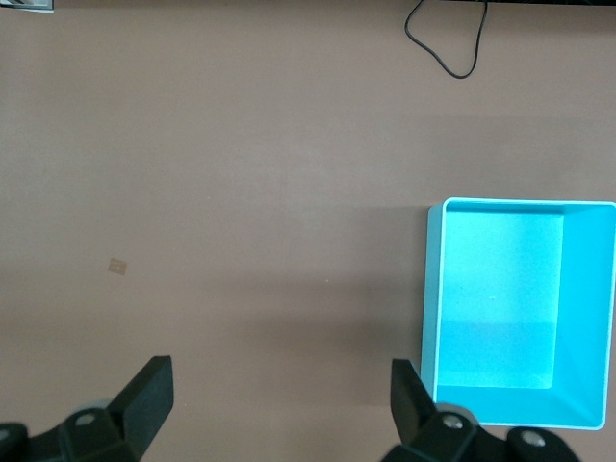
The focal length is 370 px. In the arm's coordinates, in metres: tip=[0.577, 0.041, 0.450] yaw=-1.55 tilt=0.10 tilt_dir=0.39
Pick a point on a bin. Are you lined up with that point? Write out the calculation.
Bin: at (432, 307)
Where the gripper would land: (311, 263)
Offset right in the image ≈ 0.183 m
Offset up in the image ≈ -0.062 m
Image right, in the arm's axes = (cos(yaw), sin(yaw)) = (cos(-1.55), sin(-1.55)) = (0.021, -1.000)
Image up, in the arm's axes = (-sin(yaw), cos(yaw)) = (1.000, 0.021)
Move = offset right × image right + offset up × image up = 0.183 × (0.021, -1.000) + (-0.062) × (1.000, 0.021) = (-0.058, -0.184) m
Target = tip + move = (0.577, 0.041) + (-0.058, -0.184) = (0.519, -0.143) m
Distance to move = √((-0.058)² + (-0.184)²) = 0.193 m
Lined up (within 0.02 m)? 0.193 ≥ 0.02, so no
